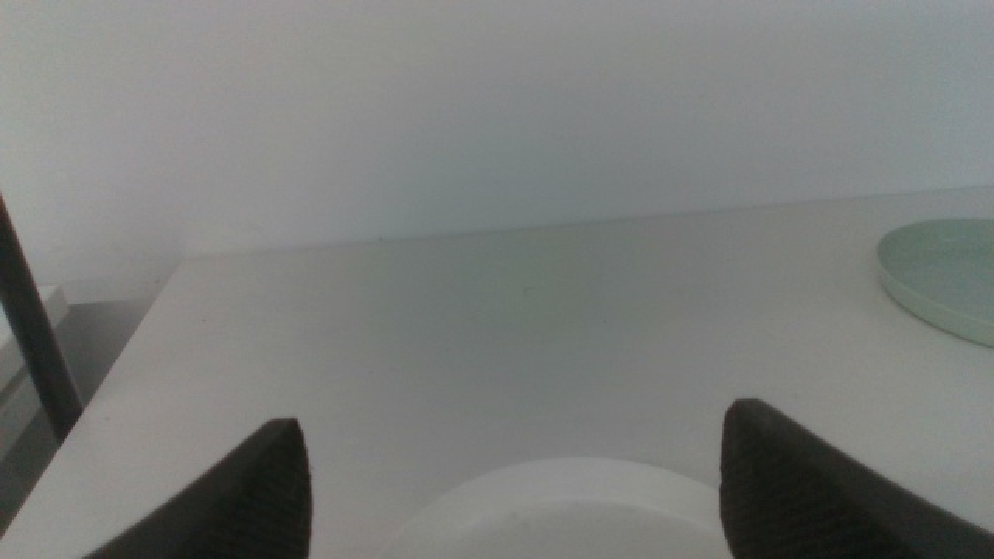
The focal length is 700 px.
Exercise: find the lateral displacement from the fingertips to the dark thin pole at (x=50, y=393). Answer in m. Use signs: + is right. -0.271
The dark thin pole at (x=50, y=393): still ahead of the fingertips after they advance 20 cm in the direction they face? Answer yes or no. Yes.
